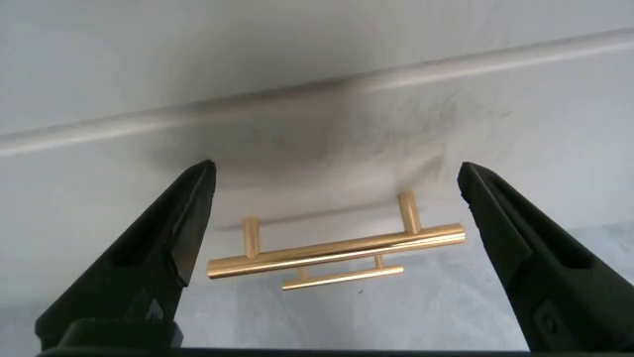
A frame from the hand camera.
How far back from the lens is the point at (415, 340) in cm?
Answer:
53.0 cm
